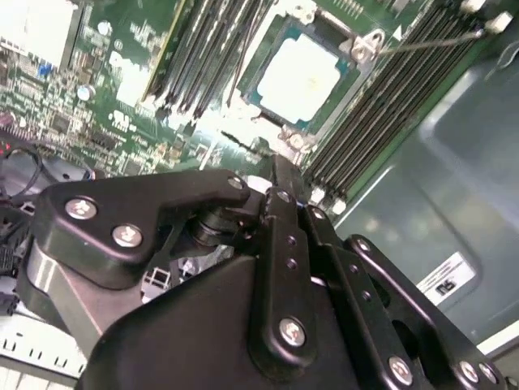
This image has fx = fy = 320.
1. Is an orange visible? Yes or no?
no
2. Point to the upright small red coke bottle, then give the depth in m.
This photo doesn't show any upright small red coke bottle.
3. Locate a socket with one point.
(363, 46)
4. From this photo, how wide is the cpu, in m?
Around 0.044 metres across.
